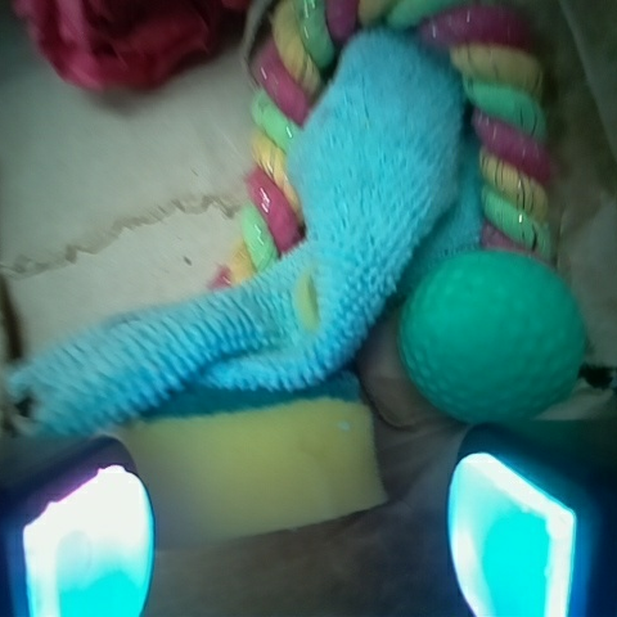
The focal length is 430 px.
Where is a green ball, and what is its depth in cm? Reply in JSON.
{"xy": [492, 334], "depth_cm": 8.0}
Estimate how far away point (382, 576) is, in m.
0.112
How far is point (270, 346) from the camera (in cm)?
9.4
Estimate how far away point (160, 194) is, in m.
0.131
